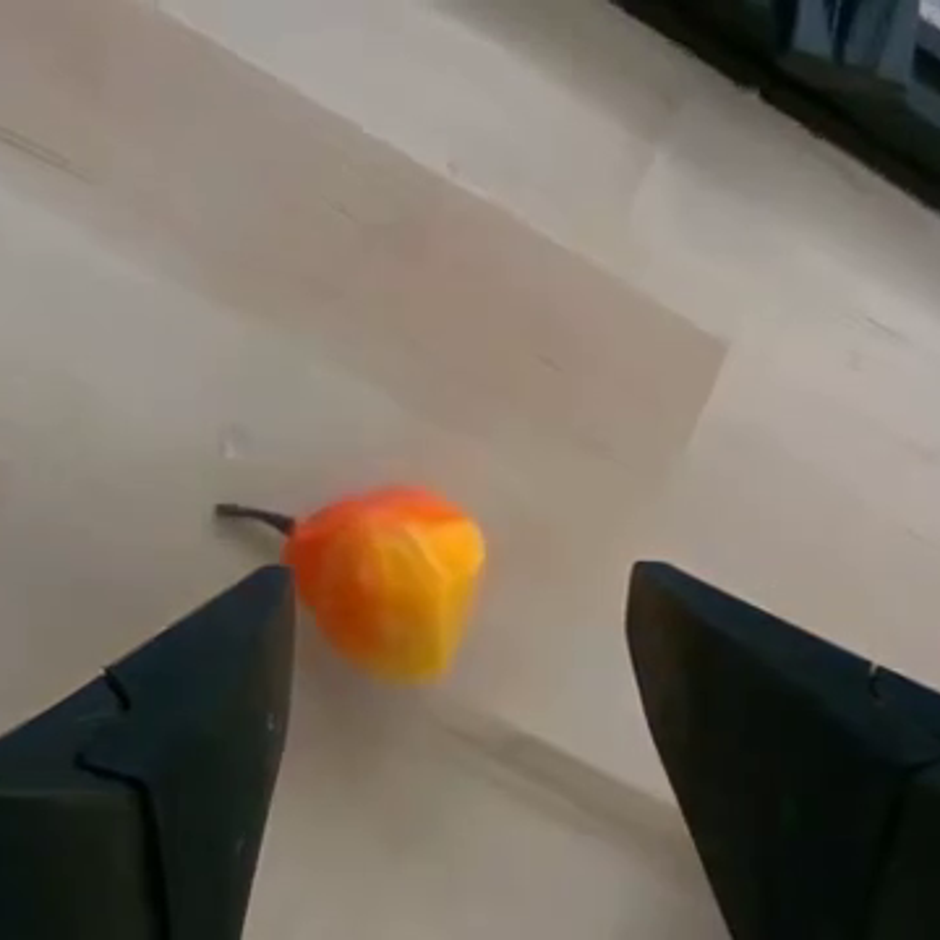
How far are the gripper fingertips from the tiny orange-red stemmed fruit at (385, 552)?
[1] 1 cm [2] 3 cm
Answer: [2]
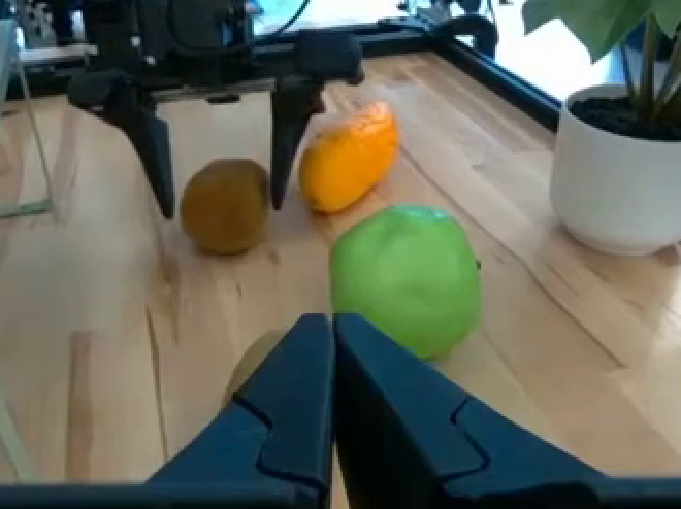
How far are the gripper fingertips from the green ball at (403, 270)?
[1] 21 cm [2] 6 cm [3] 39 cm [4] 11 cm
Answer: [1]
